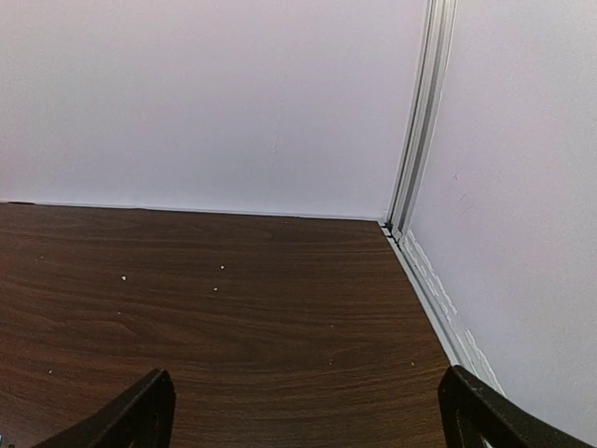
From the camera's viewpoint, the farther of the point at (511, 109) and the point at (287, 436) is the point at (511, 109).
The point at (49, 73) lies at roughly 347 mm from the camera.
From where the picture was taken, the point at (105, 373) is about 203 mm away.
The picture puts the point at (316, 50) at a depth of 387 mm.
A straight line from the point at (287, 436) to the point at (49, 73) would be 568 mm long.
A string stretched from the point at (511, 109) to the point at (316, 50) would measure 260 mm.
